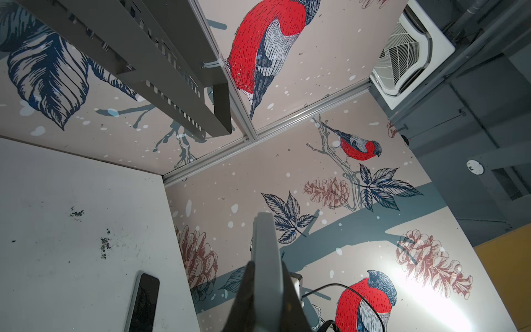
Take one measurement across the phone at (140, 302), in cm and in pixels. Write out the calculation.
Physical span ≈ 6.7 cm
Edge pixels: (131, 301), (156, 306)
Span in the image = √((156 − 131)² + (306 − 301)²) = 25 px
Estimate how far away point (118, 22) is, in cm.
13.8
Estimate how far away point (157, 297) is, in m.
0.514
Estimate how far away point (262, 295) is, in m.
0.063
